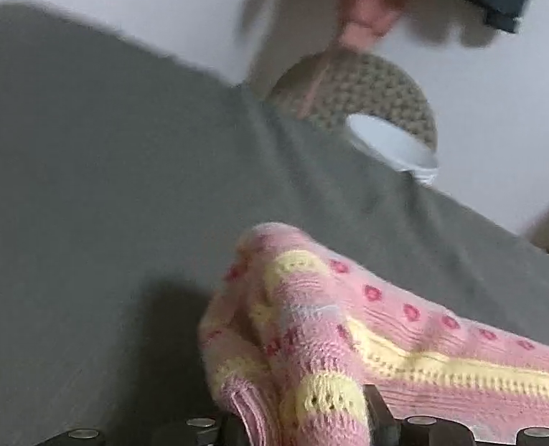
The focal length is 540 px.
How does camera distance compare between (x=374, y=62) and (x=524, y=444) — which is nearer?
(x=524, y=444)

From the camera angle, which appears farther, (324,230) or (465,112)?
(465,112)

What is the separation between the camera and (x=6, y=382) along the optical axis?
16.7cm

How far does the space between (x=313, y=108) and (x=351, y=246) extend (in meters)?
1.163

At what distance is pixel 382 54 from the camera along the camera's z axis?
1448 millimetres

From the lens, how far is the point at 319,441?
0.103 meters

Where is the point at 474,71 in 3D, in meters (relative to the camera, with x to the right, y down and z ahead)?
(0.543, -0.429, 1.395)

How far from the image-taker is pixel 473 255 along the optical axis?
15.40 inches

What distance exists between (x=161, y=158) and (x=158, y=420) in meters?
0.189

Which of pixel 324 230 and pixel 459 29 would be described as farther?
pixel 459 29

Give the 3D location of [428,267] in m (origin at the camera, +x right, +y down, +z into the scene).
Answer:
(0.100, 0.028, 0.346)

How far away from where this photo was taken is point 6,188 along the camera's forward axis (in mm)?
250

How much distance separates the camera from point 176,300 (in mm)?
235

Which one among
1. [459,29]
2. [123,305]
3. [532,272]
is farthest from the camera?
[459,29]

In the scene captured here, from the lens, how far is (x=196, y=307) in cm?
23.5

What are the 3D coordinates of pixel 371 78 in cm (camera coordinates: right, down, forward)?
(26.2, -40.2, 145.2)

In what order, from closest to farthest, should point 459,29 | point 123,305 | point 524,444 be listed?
1. point 524,444
2. point 123,305
3. point 459,29

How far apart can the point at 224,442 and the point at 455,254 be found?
312mm

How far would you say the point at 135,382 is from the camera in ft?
0.622

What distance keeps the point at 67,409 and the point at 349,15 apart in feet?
3.765

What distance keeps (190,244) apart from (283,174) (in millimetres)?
124

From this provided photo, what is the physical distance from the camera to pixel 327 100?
139.9cm

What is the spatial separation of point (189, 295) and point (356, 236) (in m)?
0.138
